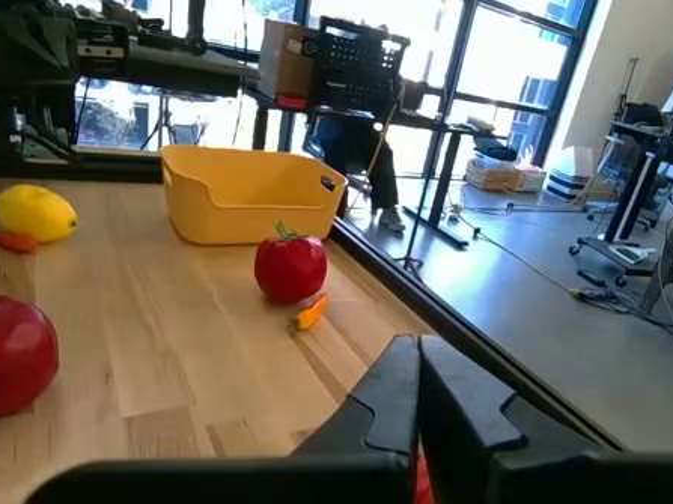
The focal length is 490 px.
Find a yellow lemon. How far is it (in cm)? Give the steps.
Location: (32, 211)
Endpoints: (27, 234), (43, 188)
Apparent size = √((43 − 27)² + (234 − 188)²) = 49 px
Physical size ≈ 4.5 cm
Depth = focal length × physical size / apparent size = 490 × 4.5 / 49 = 45.0 cm
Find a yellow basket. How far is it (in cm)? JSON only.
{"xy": [237, 190], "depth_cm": 64.7}
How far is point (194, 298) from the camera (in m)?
0.43
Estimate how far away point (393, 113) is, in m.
2.57
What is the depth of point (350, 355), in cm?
40.4
